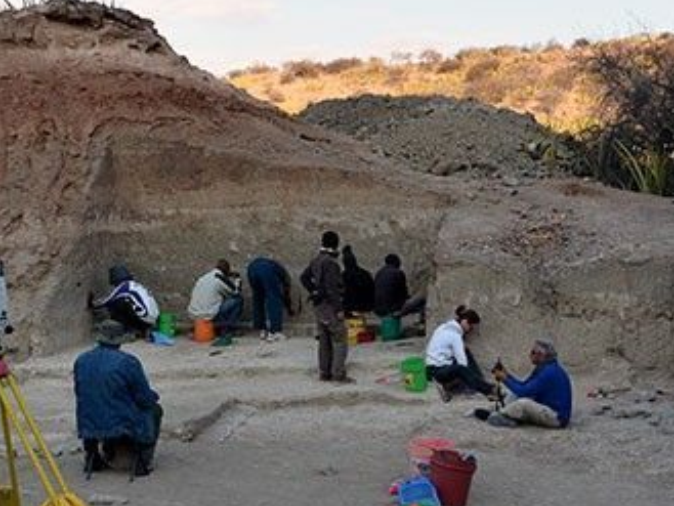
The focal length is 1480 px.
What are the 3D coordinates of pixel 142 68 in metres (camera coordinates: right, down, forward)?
(-2.43, -2.30, 18.52)

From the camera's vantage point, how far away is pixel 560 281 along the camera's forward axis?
611 inches

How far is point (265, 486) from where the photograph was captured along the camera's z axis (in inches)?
436

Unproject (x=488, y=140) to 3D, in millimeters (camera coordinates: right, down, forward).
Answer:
(2182, -1622, 21460)

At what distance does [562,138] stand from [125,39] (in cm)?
689

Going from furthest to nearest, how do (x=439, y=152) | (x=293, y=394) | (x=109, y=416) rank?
1. (x=439, y=152)
2. (x=293, y=394)
3. (x=109, y=416)

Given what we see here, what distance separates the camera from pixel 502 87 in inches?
1503

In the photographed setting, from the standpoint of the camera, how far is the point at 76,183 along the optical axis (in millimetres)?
17540

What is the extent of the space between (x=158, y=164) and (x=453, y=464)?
8.55 m

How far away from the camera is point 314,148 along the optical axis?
18497 mm

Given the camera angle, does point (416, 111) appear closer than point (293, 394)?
No

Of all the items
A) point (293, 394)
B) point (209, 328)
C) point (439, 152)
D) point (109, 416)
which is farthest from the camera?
point (439, 152)

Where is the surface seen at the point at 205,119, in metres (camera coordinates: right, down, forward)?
(-1.61, -1.64, 18.26)

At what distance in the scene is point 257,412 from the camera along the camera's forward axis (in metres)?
13.6

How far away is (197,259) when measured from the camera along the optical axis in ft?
58.8

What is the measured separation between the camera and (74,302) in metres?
17.0

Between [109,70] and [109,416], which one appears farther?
[109,70]

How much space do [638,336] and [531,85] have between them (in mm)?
23221

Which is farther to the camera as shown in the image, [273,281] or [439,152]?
[439,152]

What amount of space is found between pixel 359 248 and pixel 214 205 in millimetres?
1852

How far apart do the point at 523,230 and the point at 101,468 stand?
6.68 m

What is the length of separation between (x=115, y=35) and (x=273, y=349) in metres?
5.16

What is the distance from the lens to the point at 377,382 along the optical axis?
48.2 feet
